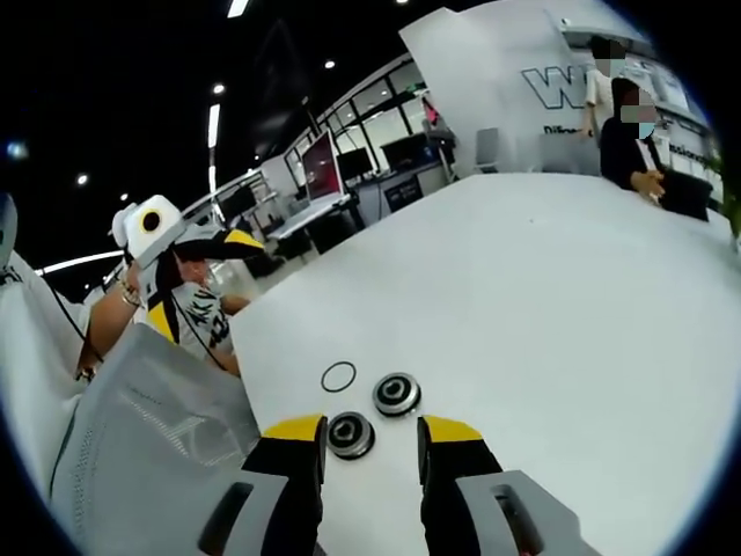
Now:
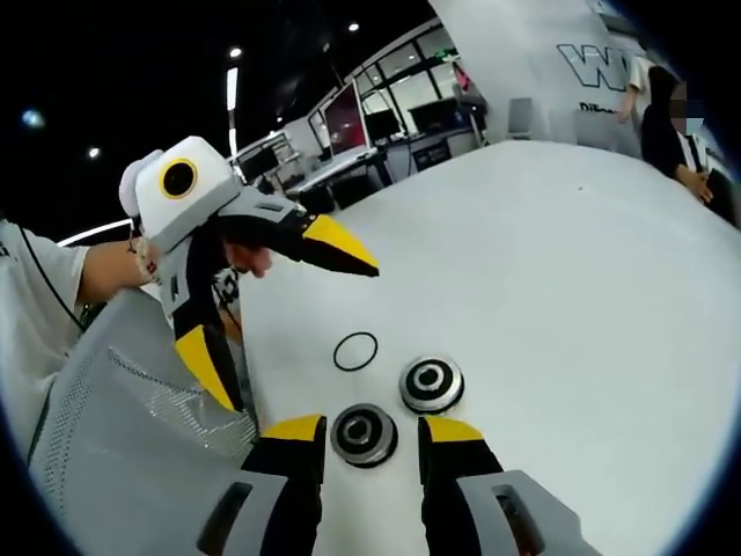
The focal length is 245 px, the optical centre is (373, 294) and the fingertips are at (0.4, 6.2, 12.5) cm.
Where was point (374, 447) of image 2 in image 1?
[355, 442]
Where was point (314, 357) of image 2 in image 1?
[305, 381]
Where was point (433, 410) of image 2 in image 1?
[399, 412]
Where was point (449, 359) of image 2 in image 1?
[409, 375]
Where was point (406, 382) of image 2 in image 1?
[378, 394]
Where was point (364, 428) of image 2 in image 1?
[348, 428]
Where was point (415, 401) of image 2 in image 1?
[384, 406]
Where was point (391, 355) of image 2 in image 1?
[367, 377]
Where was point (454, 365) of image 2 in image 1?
[412, 379]
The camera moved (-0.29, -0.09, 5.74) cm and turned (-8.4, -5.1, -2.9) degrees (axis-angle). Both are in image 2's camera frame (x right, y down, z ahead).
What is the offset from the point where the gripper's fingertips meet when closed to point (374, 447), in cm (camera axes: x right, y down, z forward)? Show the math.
In image 1: (355, 442)
Lens distortion: large, but it has little effect on this depth
Without the rotation = (355, 442) rotated by (8.4, 5.1, 2.9) degrees = (371, 396)
Parallax in y = 396 - 447 = -51 px
Pixels from centre = 396 - 294 = 102 px
Depth = (focal length × move down - pixels from centre × move ahead) / parallax = (245 × (-0.09) - 102 × 5.74) / (-51) = (-22.05 - 585.48) / (-51) = -607.53 / (-51) = 11.9 cm
Right of the camera ≈ 0.0 cm
Down from the camera ≈ 8.6 cm
From the fingertips = (right, down, depth) - fingertips = (0.0, 8.6, 11.9) - (0.4, 6.2, 12.5) = (-0.4, 2.4, -0.6) cm
Between the fingers? no
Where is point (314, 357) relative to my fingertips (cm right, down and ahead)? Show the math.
In image 1: (305, 381)
Lens distortion: too large to triangulate
Depth ≈ 22.2 cm
Right of the camera ≈ -5.6 cm
Down from the camera ≈ 5.9 cm
From the fingertips = (right, down, depth) - fingertips = (-5.6, 5.9, 22.2) - (0.4, 6.2, 12.5) = (-6.0, -0.3, 9.7) cm
Between the fingers? no
